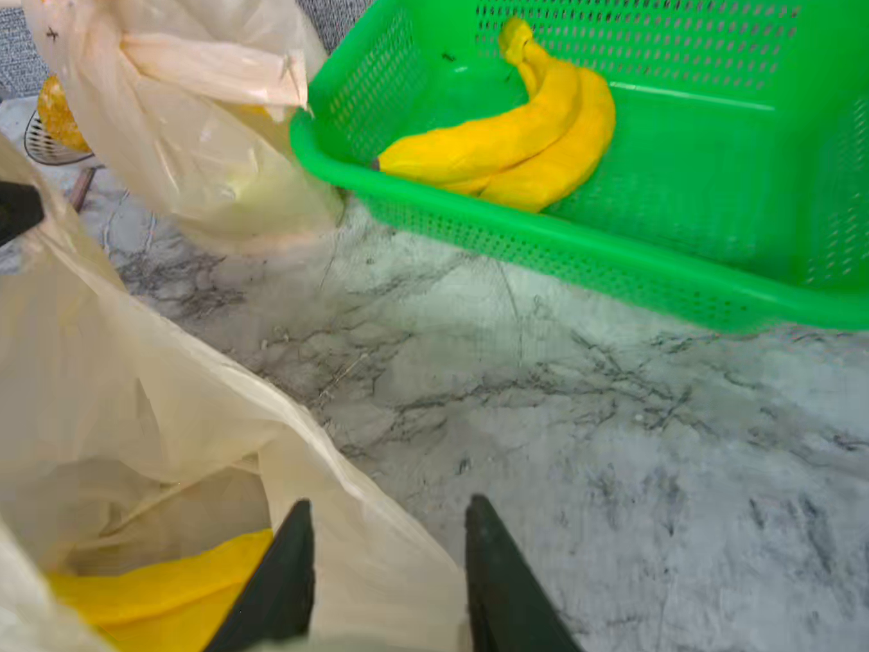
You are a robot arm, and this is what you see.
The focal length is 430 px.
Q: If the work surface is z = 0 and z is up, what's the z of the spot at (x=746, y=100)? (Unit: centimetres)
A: 1.7cm
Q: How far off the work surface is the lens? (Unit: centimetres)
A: 29.2cm
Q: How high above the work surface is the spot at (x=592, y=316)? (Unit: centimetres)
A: 0.0cm
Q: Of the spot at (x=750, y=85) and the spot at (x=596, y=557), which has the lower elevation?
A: the spot at (x=596, y=557)
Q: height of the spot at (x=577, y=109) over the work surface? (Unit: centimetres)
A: 5.4cm
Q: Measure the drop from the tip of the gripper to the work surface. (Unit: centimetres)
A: 18.7cm
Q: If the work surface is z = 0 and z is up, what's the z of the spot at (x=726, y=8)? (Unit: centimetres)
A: 7.6cm
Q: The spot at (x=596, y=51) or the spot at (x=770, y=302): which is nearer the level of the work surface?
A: the spot at (x=596, y=51)
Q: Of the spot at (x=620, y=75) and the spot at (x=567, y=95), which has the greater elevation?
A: the spot at (x=567, y=95)
